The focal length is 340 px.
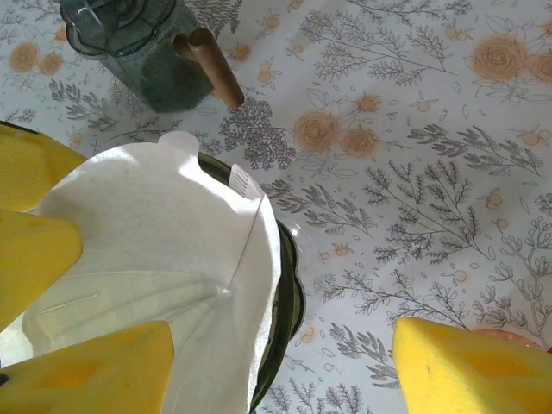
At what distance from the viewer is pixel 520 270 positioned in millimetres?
261

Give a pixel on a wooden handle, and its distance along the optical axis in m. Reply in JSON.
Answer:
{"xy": [216, 69], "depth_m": 0.263}

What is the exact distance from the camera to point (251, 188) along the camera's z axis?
0.101m

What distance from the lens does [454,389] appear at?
0.063m

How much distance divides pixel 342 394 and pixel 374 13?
13.59 inches

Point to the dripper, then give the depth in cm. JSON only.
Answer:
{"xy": [289, 292], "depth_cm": 10.4}

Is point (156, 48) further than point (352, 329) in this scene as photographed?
No

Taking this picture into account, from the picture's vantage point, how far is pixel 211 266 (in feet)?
0.544

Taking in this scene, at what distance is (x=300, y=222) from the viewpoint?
0.299 metres

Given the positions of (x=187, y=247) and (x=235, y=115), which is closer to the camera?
(x=187, y=247)

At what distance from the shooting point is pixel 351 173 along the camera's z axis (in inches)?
11.77

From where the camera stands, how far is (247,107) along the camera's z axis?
0.329 m

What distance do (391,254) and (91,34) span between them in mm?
272

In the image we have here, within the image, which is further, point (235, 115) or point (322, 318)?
point (235, 115)

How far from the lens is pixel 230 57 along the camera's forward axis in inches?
13.50

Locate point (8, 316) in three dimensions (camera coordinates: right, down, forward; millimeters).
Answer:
(-84, 34, 103)

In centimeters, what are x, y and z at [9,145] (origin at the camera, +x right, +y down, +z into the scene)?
(-13.2, -3.0, 16.3)

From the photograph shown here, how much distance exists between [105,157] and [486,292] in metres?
0.280

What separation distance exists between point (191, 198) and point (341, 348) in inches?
8.21

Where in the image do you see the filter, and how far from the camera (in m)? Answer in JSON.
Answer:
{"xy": [147, 250], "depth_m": 0.152}
